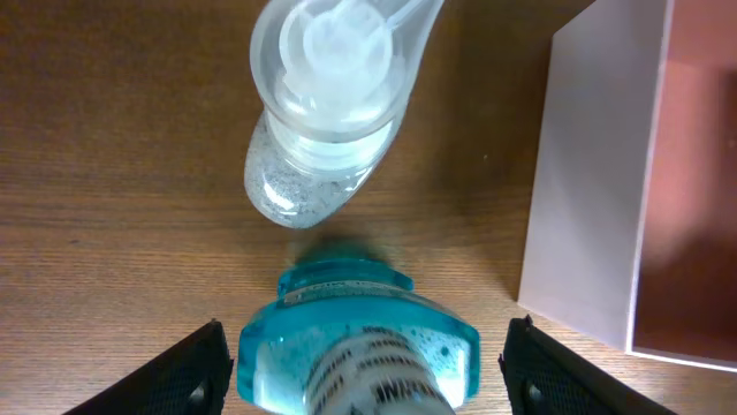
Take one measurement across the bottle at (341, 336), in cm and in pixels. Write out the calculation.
True size ≈ 7.1 cm
Edge pixels: (241, 336), (478, 336)
Size in the image = 478 − 241 = 237 px
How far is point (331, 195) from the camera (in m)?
0.139
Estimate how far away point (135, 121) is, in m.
0.229
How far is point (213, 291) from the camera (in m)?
0.229
